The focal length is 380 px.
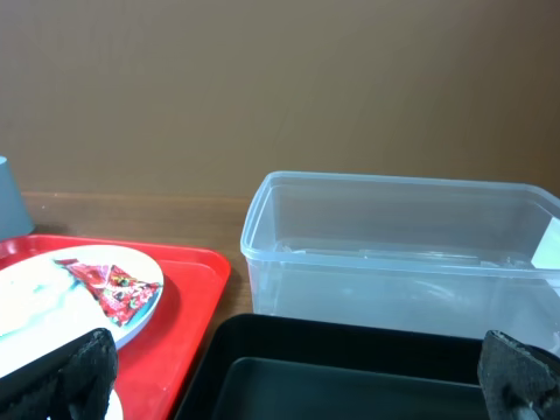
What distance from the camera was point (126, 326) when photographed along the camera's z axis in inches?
13.66

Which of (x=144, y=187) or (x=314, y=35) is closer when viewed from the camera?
(x=314, y=35)

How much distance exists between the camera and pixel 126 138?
1.992 ft

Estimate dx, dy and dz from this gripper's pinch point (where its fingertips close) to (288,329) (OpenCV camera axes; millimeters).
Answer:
(3, 63, 215)

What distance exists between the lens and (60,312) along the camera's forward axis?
371 mm

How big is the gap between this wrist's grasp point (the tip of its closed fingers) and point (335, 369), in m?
0.242

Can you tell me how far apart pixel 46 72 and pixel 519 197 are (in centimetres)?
66.5

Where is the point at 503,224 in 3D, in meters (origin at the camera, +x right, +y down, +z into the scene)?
(0.266, 0.017, 0.436)

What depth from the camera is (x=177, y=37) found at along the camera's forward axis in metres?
0.536

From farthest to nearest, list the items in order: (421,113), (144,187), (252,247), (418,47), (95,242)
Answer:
1. (144,187)
2. (421,113)
3. (418,47)
4. (95,242)
5. (252,247)

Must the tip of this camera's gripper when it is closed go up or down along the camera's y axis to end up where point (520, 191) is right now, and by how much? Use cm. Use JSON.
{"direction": "up", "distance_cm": 5.5}

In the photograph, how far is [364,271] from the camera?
0.912 ft

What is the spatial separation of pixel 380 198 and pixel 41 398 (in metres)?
0.408

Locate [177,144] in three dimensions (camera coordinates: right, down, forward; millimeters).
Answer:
(-160, -104, 605)

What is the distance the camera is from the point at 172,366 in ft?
1.041

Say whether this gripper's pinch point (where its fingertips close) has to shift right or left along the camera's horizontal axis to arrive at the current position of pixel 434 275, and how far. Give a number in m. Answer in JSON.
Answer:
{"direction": "right", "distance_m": 0.110}

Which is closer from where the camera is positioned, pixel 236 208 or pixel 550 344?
pixel 550 344

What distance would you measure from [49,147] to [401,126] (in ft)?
1.839

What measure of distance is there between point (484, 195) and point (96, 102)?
55.9 centimetres

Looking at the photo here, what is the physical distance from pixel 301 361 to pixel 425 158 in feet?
1.321

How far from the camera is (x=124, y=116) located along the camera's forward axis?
0.591m

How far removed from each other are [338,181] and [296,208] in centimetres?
6.0

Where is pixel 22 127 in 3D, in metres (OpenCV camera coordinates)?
(-0.406, -0.130, 0.612)

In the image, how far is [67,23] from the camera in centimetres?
53.8

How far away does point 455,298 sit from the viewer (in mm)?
285

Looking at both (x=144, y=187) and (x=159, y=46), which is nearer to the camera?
(x=159, y=46)

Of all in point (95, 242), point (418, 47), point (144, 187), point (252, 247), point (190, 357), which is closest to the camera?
point (252, 247)
